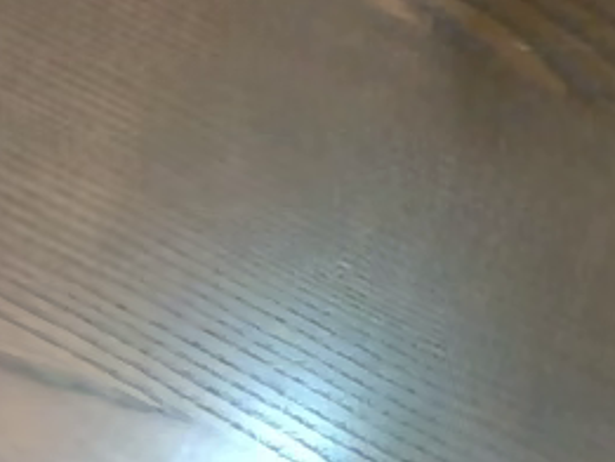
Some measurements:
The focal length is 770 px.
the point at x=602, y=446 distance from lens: 29.4 centimetres
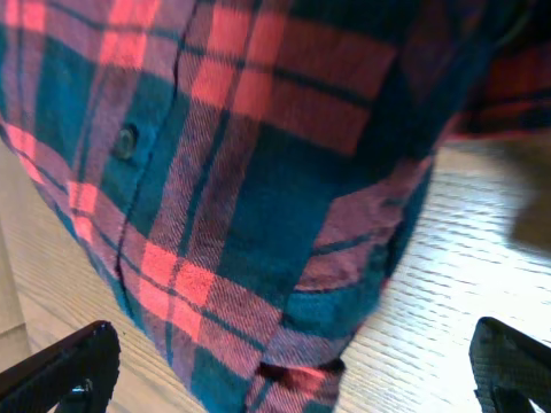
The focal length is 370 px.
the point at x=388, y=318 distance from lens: 14.6 centimetres
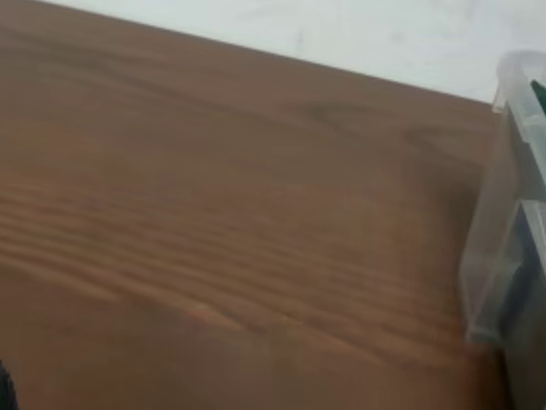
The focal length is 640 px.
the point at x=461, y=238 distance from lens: 42.2 centimetres
